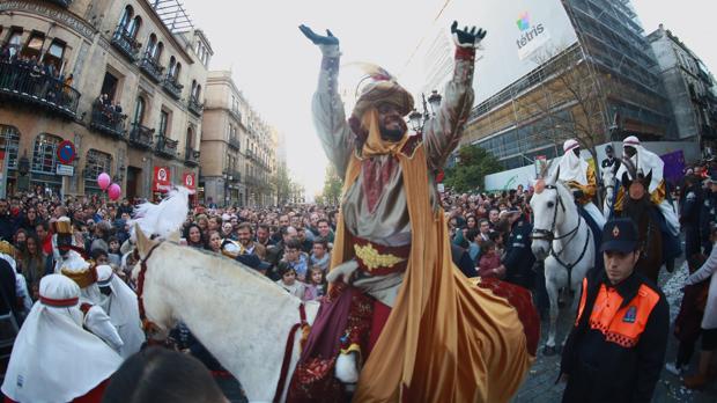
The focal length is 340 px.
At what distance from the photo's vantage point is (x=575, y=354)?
8.65ft

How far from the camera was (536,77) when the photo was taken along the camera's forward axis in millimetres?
32594

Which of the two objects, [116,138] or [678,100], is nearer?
[116,138]

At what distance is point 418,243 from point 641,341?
1765 millimetres

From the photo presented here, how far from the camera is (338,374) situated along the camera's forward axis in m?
1.67

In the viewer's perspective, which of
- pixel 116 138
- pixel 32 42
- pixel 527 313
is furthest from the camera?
pixel 116 138

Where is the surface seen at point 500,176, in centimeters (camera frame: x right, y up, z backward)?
(1308, 230, -3175)

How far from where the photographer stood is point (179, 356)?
1008 millimetres

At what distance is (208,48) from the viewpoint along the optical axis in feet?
117

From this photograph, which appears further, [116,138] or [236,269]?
[116,138]

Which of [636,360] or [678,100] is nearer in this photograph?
[636,360]

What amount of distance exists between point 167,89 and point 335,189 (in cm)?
3759

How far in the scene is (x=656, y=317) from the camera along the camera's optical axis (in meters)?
2.28

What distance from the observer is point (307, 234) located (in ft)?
32.2

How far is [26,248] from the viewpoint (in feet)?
21.0

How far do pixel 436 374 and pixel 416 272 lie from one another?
53 centimetres

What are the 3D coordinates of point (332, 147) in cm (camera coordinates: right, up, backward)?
(-17, 36, -229)

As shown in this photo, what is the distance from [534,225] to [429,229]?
3678mm

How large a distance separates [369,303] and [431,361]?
0.44 m

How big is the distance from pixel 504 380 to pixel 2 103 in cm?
2158

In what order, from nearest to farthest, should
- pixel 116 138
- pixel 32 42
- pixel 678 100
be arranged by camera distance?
pixel 32 42 < pixel 116 138 < pixel 678 100

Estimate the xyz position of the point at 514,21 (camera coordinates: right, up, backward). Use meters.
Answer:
(15.16, 17.53, -33.50)

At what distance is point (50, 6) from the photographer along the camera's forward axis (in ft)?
55.2
